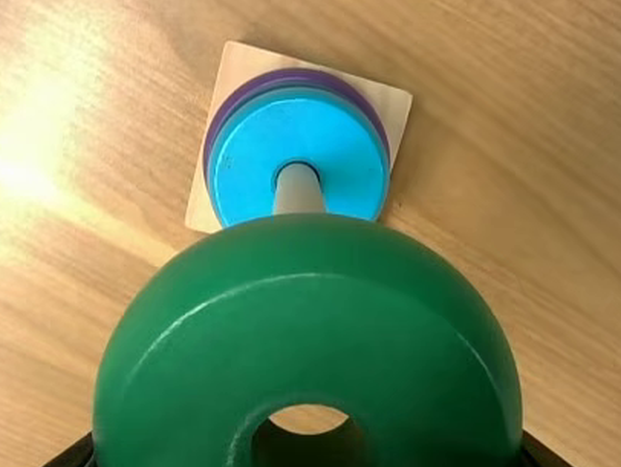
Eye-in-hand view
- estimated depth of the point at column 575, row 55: 0.27 m
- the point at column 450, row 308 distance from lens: 0.08 m
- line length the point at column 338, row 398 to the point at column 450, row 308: 0.02 m
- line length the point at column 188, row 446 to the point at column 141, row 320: 0.02 m
